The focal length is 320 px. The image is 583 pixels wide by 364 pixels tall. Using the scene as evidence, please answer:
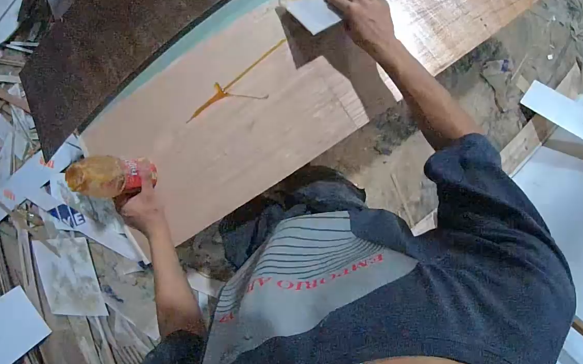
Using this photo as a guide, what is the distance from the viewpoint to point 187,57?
21.52 inches

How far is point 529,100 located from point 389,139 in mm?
868

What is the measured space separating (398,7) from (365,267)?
490 mm

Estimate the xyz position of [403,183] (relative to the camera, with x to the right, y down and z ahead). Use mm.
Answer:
(523, 17, 1429)

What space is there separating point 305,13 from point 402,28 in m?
0.197

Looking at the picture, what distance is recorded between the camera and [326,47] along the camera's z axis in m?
0.524

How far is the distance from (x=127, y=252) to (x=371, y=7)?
56.89 inches

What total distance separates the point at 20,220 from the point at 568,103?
3.242 metres

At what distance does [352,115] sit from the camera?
542 millimetres

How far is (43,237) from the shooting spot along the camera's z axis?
1312mm

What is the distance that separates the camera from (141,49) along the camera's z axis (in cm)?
54.7

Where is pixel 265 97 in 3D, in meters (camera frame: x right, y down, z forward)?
(-0.046, -0.148, 0.542)

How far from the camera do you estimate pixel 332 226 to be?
470mm

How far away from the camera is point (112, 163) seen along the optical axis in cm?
40.6

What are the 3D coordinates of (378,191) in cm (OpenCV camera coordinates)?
(39.5, 5.0, 141.1)

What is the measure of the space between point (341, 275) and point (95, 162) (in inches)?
13.56

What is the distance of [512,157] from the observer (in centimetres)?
137.9

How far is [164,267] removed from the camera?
478 mm
